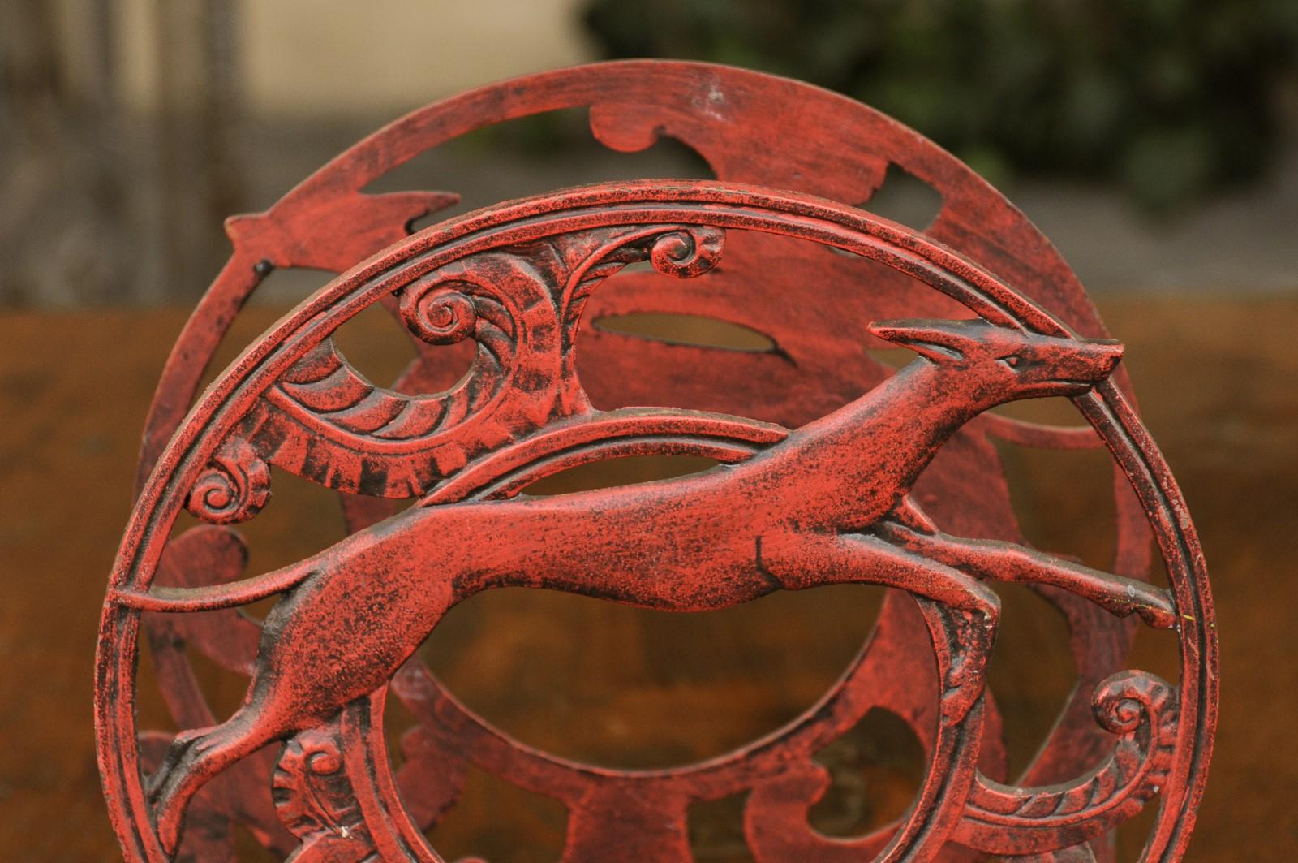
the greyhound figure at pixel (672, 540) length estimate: 130 millimeters
